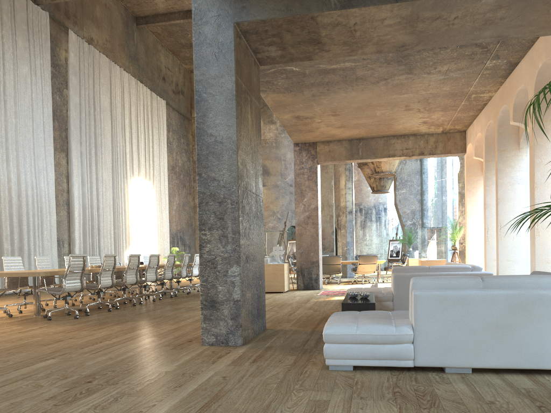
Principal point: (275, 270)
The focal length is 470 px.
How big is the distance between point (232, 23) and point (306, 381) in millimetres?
3597

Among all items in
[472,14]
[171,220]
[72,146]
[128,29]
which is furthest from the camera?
[171,220]

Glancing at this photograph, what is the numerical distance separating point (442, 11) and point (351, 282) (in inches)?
440

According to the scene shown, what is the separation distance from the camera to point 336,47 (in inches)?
210

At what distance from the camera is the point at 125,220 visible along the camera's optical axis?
1917cm

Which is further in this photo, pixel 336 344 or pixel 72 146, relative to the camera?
pixel 72 146

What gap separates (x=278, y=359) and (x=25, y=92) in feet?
44.1

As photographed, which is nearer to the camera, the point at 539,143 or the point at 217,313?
the point at 217,313

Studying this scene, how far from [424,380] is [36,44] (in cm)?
1561

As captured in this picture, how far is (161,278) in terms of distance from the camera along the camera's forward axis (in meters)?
11.2

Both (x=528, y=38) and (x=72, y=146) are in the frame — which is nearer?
(x=528, y=38)

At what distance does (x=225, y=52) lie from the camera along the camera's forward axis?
477 cm

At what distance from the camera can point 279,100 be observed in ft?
29.3

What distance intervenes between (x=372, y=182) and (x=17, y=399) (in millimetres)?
19348

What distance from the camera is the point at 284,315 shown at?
7192 mm

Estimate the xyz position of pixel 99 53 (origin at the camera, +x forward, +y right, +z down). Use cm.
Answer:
(1763, -655, -809)

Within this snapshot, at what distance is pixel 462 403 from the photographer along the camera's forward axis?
2840 millimetres

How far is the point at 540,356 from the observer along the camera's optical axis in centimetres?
341

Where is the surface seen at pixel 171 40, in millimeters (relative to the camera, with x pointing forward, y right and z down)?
(23010, -5066, -11215)

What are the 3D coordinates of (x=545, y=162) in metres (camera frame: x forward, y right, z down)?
(6.81, 3.89, -1.55)

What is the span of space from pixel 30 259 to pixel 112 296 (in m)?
3.75

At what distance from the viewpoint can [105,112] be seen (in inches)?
704

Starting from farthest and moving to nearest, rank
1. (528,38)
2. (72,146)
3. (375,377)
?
(72,146) → (528,38) → (375,377)
